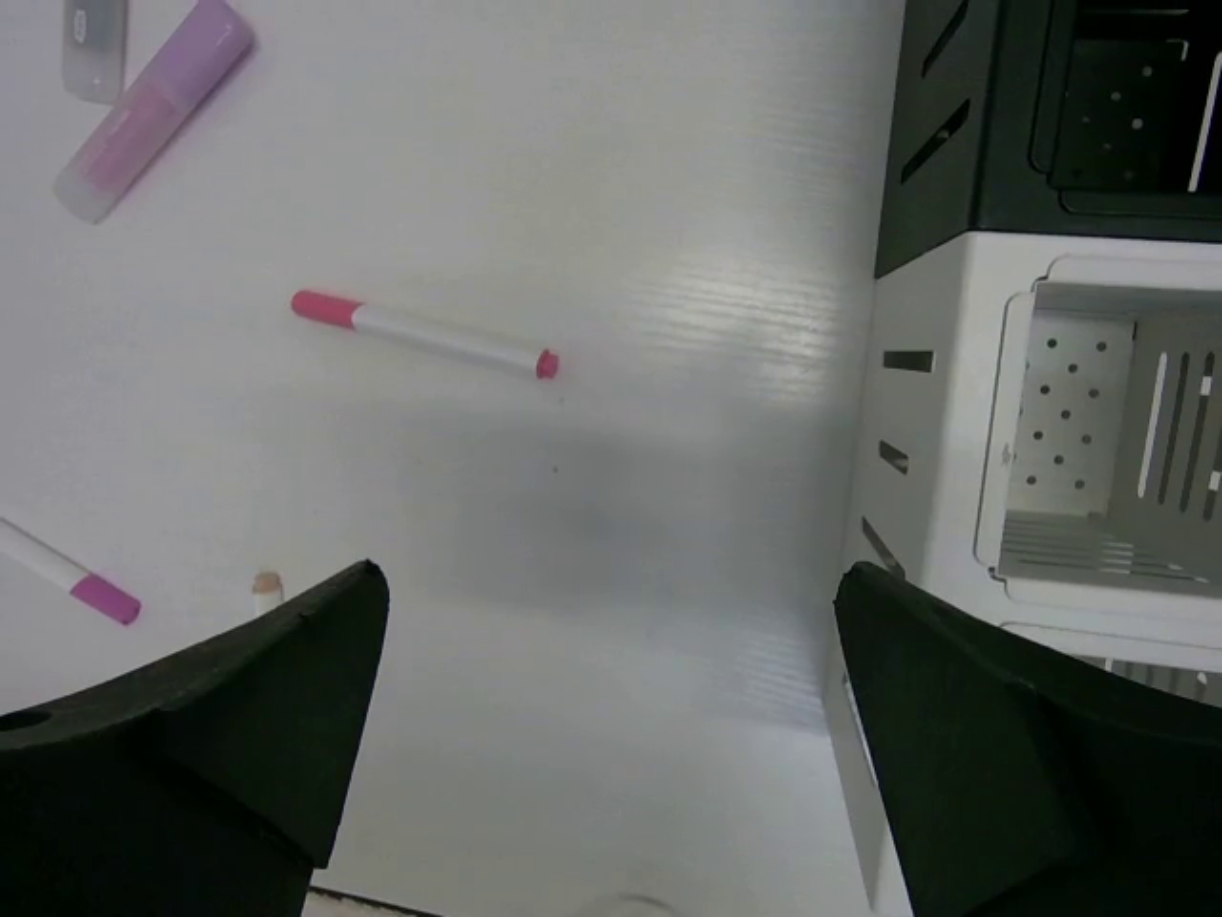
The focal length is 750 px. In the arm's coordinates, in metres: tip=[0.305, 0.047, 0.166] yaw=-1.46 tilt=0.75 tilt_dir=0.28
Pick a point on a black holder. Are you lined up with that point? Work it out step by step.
Black holder: at (1060, 115)
Spot straight below the gripper: (681, 466)
Offset right in the image ≈ 0.099 m
Offset up in the image ≈ 0.100 m
Image right, in the arm's axes = (cos(yaw), sin(yaw)) = (cos(-1.46), sin(-1.46)) = (0.111, -0.994)
Image up, in the arm's axes = (-sin(yaw), cos(yaw)) = (0.994, 0.111)
Move = offset right · image right + offset up · image up = 0.099 · (0.111, -0.994) + 0.100 · (0.994, 0.111) = (0.110, -0.087) m
Goal = tip + move = (0.305, 0.047) + (0.110, -0.087) = (0.415, -0.040) m
Distance to move = √(0.110² + (-0.087)²) = 0.140 m
Lined up (within 0.02 m)? 0.140 ≥ 0.02, so no
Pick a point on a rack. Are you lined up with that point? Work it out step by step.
Rack: at (1089, 440)
Spot straight below the gripper: (681, 466)
Offset right in the image ≈ 0.156 m
Offset up in the image ≈ 0.015 m
Image right, in the arm's axes = (cos(yaw), sin(yaw)) = (cos(-1.46), sin(-1.46)) = (0.111, -0.994)
Image up, in the arm's axes = (-sin(yaw), cos(yaw)) = (0.994, 0.111)
Move = offset right · image right + offset up · image up = 0.156 · (0.111, -0.994) + 0.015 · (0.994, 0.111) = (0.032, -0.153) m
Goal = tip + move = (0.305, 0.047) + (0.032, -0.153) = (0.337, -0.106) m
Distance to move = √(0.032² + (-0.153)²) = 0.156 m
Lined up (within 0.02 m)? 0.156 ≥ 0.02, so no
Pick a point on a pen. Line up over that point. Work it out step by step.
Pen: at (422, 335)
Spot straight below the gripper: (681, 466)
Offset right in the image ≈ -0.113 m
Offset up in the image ≈ 0.058 m
Image right, in the arm's axes = (cos(yaw), sin(yaw)) = (cos(-1.46), sin(-1.46)) = (0.111, -0.994)
Image up, in the arm's axes = (-sin(yaw), cos(yaw)) = (0.994, 0.111)
Move = offset right · image right + offset up · image up = -0.113 · (0.111, -0.994) + 0.058 · (0.994, 0.111) = (0.045, 0.119) m
Goal = tip + move = (0.305, 0.047) + (0.045, 0.119) = (0.350, 0.166) m
Distance to move = √(0.045² + 0.119²) = 0.127 m
Lined up before moving (within 0.02 m)? 0.127 ≥ 0.02, so no
